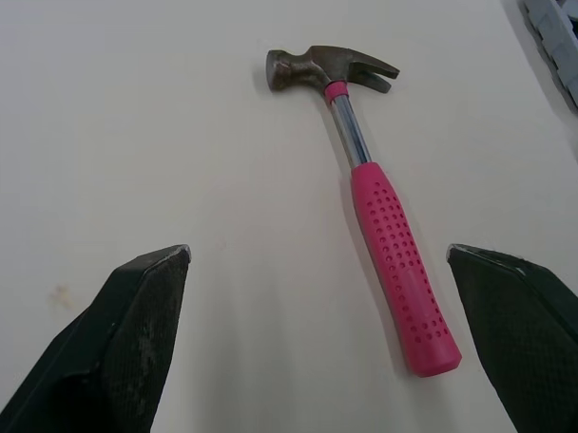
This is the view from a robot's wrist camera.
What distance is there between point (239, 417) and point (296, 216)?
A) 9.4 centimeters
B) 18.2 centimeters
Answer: A
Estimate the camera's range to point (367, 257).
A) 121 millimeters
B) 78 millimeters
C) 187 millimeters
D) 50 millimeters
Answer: C
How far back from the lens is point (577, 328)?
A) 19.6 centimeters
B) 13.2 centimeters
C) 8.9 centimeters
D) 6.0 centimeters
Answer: D
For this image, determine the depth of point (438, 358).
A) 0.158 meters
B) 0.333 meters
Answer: A
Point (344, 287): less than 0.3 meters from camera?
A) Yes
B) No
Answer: A
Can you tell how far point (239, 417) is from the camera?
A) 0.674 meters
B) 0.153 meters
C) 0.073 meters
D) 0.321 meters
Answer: B
